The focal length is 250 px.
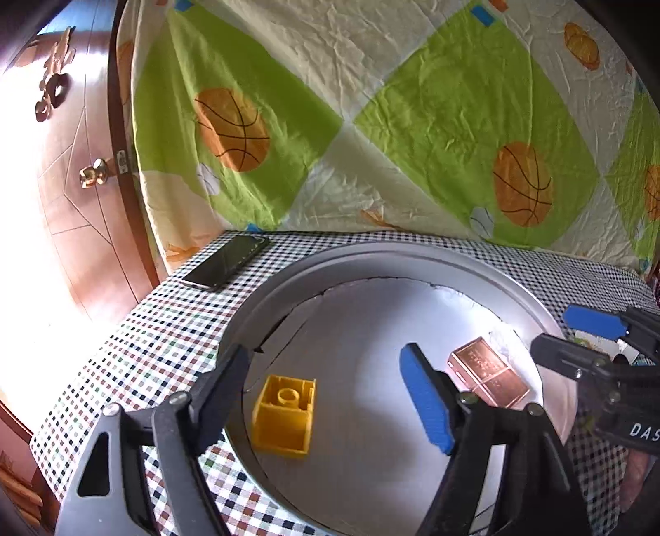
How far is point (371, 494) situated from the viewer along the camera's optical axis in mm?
114

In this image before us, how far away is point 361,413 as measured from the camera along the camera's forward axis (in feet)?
0.550

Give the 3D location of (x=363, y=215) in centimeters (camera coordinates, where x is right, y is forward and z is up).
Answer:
(7.1, 42.8, 11.5)

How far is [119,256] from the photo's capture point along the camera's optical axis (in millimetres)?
507

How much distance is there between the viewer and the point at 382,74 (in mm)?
266

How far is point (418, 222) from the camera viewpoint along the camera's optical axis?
1.383 feet

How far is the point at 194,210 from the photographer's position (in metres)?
0.467

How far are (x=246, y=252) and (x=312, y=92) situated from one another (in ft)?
0.924

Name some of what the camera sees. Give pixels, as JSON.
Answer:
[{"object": "yellow block", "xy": [285, 417]}]

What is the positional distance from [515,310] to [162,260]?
662mm

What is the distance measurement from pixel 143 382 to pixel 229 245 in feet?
0.924

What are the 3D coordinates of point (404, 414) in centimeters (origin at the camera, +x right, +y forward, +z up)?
(6.1, 16.3, -9.9)

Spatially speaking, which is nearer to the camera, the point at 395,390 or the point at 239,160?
the point at 395,390

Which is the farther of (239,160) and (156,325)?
(239,160)

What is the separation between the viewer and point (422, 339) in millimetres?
223

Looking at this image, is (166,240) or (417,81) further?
(166,240)

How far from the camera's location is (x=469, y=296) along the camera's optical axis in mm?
247

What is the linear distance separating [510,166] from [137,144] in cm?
67.7
